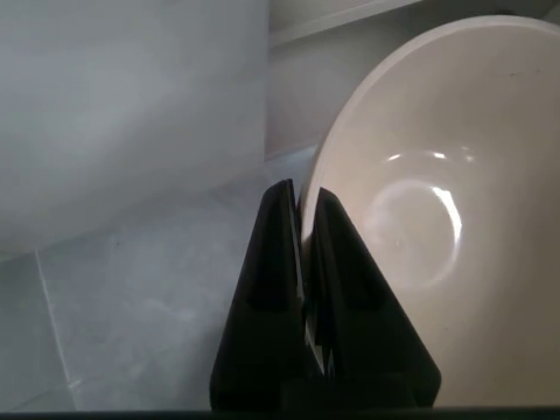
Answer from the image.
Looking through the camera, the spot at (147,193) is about 48.4cm away.
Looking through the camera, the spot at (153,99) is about 27.5cm away.
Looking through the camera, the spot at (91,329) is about 62.9cm away.
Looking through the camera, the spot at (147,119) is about 30.1cm away.
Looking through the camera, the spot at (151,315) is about 64.0cm away.
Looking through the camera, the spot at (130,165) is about 37.6cm away.
